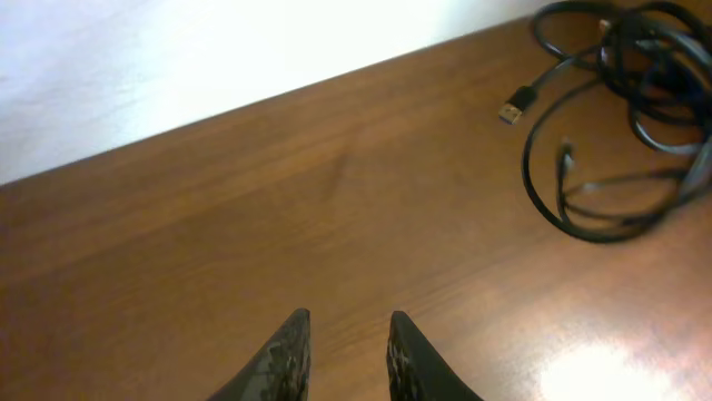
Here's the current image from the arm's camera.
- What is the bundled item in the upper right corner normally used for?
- It is normally used to connect electronic devices for charging or transferring data.
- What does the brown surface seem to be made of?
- Wood or wood-look laminate
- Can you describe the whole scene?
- A brown, wood-like surface fills most of the view, with a pale area along the top left and a bright reflection at the lower right. A tangled black cable with a USB plug lies at the upper right. Two dark gripper fingers reach in from the bottom edge.
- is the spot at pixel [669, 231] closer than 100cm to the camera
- yes
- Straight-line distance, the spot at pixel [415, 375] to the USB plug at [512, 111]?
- Roughly 69.0cm.
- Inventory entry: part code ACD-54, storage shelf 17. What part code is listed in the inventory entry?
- ACD-54
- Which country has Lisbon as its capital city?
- Lisbon is the capital of Portugal.
